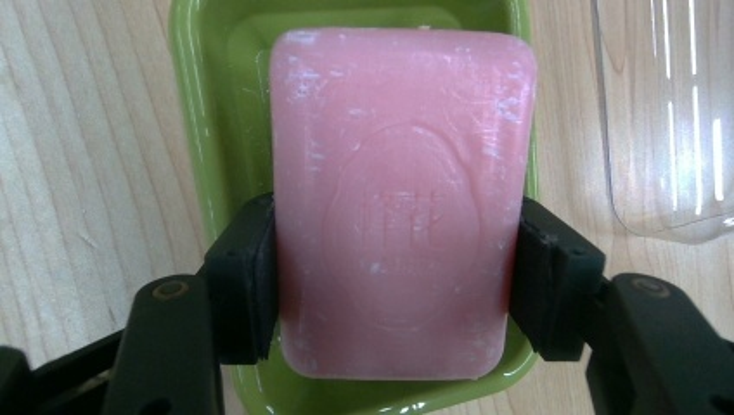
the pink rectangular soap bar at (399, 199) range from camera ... 68 millimetres.
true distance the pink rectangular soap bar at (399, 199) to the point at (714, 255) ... 187 millimetres.
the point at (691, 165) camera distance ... 167 millimetres.
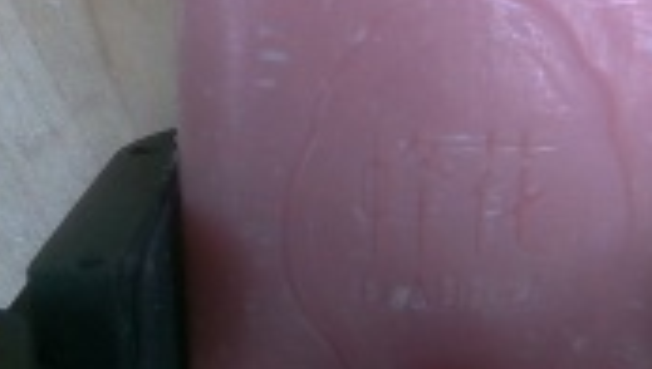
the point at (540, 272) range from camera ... 68 millimetres.
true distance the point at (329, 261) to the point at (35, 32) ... 52 millimetres.
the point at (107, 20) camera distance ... 98 millimetres.
